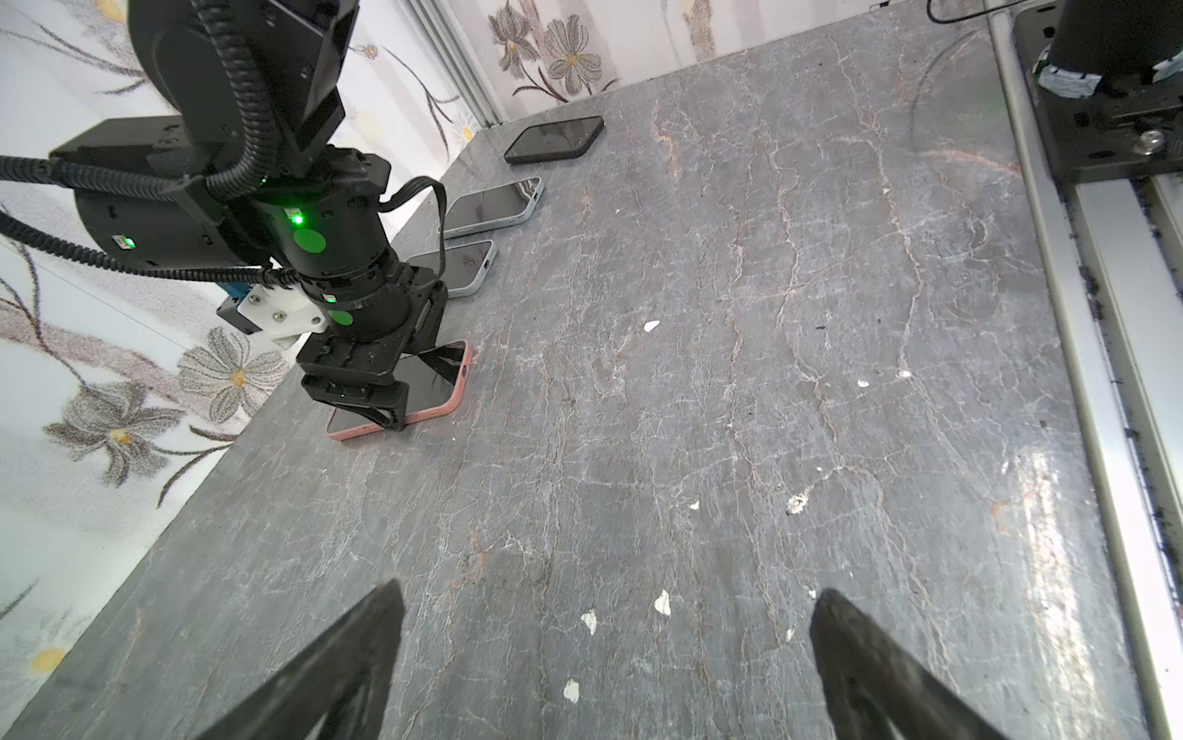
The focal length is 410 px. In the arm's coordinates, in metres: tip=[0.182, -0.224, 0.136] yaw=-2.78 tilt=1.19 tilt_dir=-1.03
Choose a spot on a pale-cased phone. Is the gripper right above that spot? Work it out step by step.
Pale-cased phone: at (458, 266)
Spot straight below the gripper: (716, 663)
Offset right in the image ≈ -0.229 m
Offset up in the image ≈ 0.365 m
Image right, in the arm's axes = (cos(yaw), sin(yaw)) = (cos(-2.78), sin(-2.78)) = (-0.935, -0.354)
Image up, in the arm's axes = (-sin(yaw), cos(yaw)) = (0.354, -0.935)
Move = offset right · image right + offset up · image up = -0.229 · (-0.935, -0.354) + 0.365 · (0.354, -0.935) = (0.343, -0.260) m
Goal = tip + move = (0.182, -0.224) + (0.343, -0.260) = (0.525, -0.484) m
Length of the move = √(0.343² + (-0.260)²) = 0.430 m
Lined up (within 0.02 m)? 0.430 ≥ 0.02, so no
